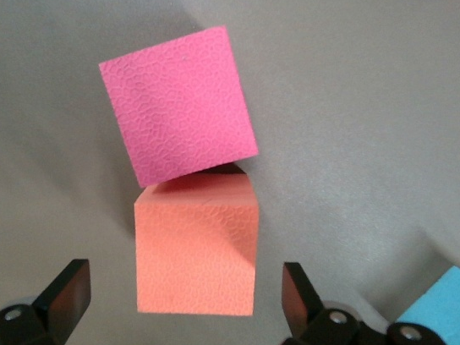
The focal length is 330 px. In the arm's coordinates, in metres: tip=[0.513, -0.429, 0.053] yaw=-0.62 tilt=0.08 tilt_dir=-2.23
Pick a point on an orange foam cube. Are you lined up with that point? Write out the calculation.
Orange foam cube: at (196, 254)
Spot straight below the gripper: (186, 278)
Error right in the image: about 0.005 m
Error up in the image: about 0.015 m
Image right, in the arm's axes = (cos(yaw), sin(yaw)) = (cos(-0.62), sin(-0.62)) = (0.814, -0.581)
Image up, in the arm's axes = (-sin(yaw), cos(yaw)) = (0.581, 0.814)
Move = error right * image right + error up * image up = 0.005 * (0.814, -0.581) + 0.015 * (0.581, 0.814) = (0.013, 0.009) m
New position = tip + move = (0.513, -0.429) + (0.013, 0.009) = (0.526, -0.420) m
Length of the move = sqrt(0.013^2 + 0.009^2) = 0.016 m
Lined up (within 0.02 m)? 0.016 < 0.02, so yes
